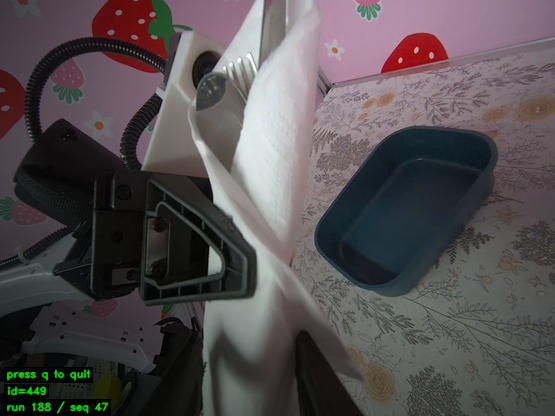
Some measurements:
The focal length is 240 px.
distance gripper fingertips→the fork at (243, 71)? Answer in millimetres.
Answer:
About 102 mm
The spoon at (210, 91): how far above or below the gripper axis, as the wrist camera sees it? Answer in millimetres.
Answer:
Up 83 mm
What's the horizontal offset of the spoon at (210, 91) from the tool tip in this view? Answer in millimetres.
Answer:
Left 14 mm
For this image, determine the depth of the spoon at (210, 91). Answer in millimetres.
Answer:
About 100 mm
